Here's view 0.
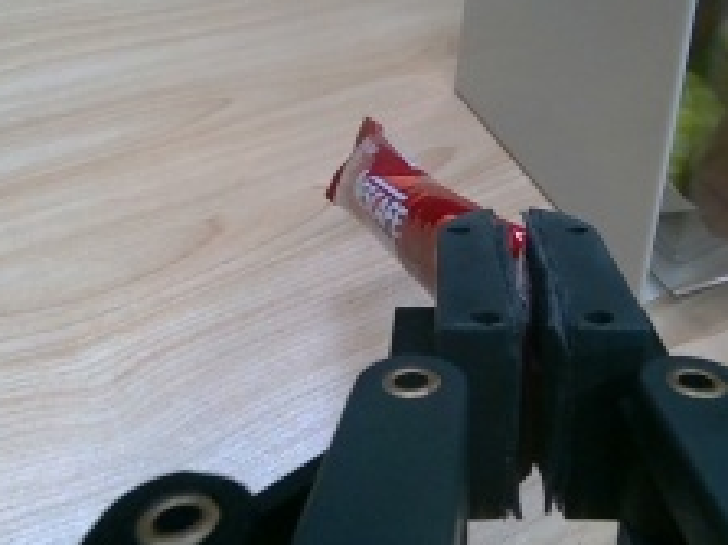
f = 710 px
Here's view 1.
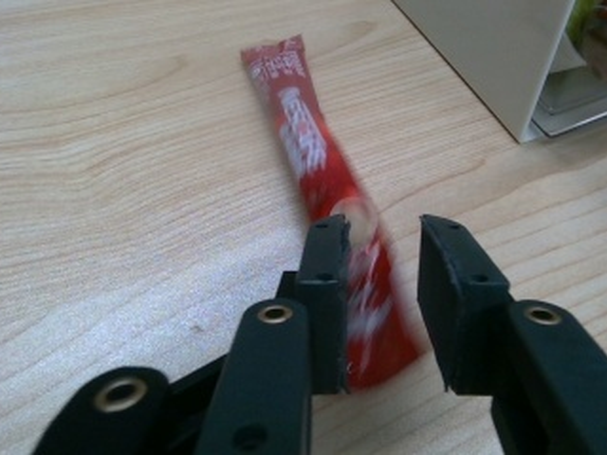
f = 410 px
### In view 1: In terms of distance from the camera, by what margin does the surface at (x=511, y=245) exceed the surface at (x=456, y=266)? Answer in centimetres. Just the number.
6

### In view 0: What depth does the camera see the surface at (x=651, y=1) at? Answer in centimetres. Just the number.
17

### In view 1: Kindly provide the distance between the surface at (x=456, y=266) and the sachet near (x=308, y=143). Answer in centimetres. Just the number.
8

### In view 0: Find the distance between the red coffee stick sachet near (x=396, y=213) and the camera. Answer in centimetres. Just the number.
15

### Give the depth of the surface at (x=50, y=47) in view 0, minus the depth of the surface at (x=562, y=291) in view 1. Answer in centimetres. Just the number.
17

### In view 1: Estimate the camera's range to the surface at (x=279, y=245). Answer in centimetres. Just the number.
14

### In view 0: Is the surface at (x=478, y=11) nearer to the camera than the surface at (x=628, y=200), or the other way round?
surface at (x=628, y=200)

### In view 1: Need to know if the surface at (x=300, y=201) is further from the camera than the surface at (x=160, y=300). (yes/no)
Yes

